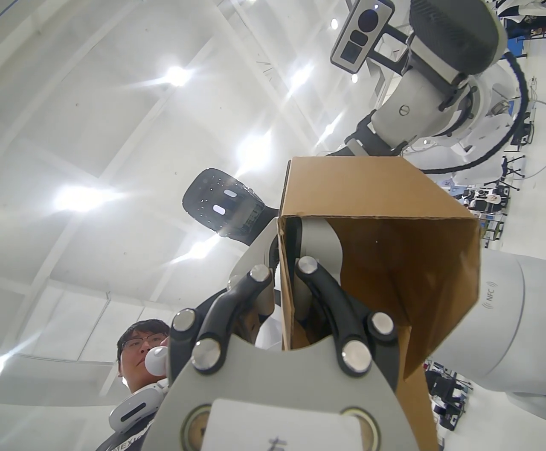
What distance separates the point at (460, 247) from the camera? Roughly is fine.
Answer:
About 0.1 metres
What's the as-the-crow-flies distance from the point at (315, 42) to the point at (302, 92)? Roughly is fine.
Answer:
About 1.0 metres
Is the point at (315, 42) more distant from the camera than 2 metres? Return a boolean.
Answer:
True
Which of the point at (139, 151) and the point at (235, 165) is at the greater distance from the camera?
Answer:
The point at (235, 165)
